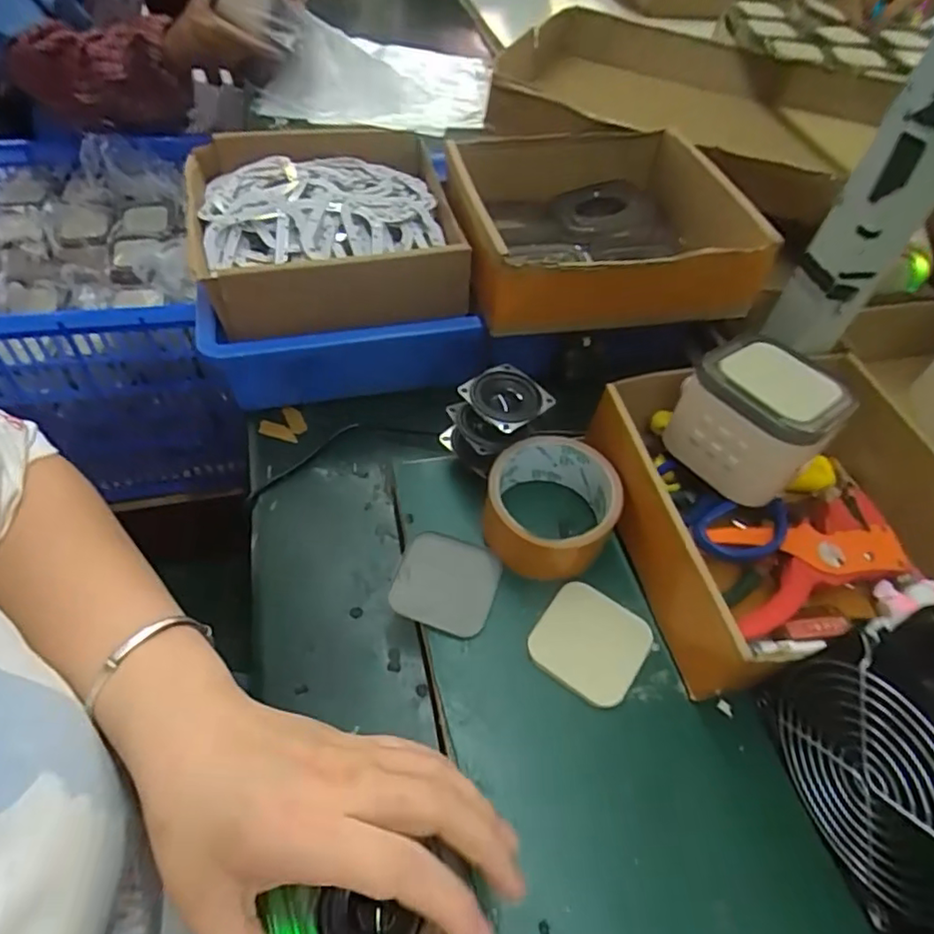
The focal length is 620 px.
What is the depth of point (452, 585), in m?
0.41
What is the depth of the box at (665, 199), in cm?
53.6
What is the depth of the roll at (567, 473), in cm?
41.9
